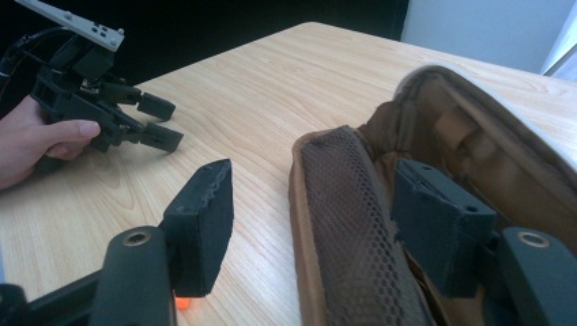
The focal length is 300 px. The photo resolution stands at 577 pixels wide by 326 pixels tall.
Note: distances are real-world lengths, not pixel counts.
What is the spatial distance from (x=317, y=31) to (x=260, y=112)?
12.38 inches

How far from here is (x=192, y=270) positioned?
0.071 metres

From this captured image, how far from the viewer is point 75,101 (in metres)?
0.265

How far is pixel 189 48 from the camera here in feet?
2.230

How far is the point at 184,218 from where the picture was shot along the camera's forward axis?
0.069m

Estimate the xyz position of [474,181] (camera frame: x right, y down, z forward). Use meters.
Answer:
(0.108, 0.011, 0.170)

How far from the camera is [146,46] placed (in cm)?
61.6

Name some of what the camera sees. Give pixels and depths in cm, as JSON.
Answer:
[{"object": "brown pencil case", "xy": [354, 224], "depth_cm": 18.0}]

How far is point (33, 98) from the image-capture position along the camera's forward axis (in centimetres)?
26.3

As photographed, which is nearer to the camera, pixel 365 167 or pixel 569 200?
pixel 569 200

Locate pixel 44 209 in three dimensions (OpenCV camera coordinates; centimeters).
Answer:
(-23.2, 4.5, 28.0)

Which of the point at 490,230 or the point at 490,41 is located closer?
the point at 490,230

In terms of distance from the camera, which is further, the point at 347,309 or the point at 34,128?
the point at 34,128

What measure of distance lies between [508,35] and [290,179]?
1.763 metres

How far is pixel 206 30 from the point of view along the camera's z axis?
69.0 centimetres

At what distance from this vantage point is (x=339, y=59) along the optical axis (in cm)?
49.3

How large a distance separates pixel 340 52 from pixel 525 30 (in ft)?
4.801

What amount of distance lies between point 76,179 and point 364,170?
0.296m
